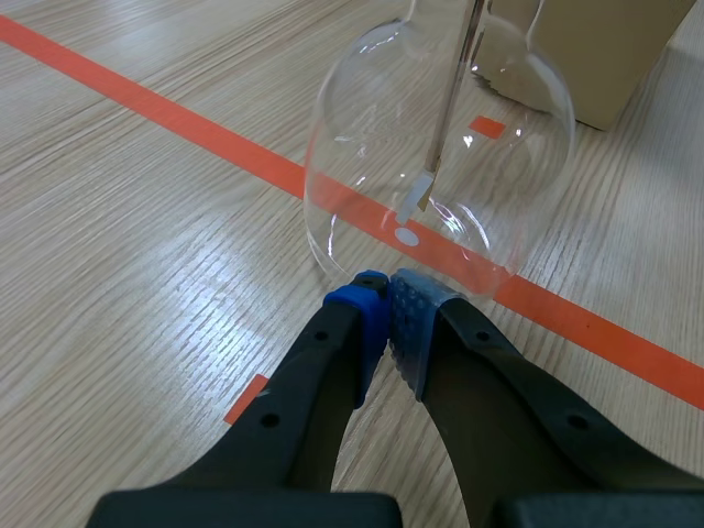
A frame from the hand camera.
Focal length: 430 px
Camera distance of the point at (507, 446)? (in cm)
7.4 centimetres
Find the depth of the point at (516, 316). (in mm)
184 millimetres
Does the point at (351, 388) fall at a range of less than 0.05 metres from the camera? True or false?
False
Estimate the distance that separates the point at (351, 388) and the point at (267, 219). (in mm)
122 millimetres
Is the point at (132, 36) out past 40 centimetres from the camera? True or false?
False
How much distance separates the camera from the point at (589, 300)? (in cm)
19.3 centimetres
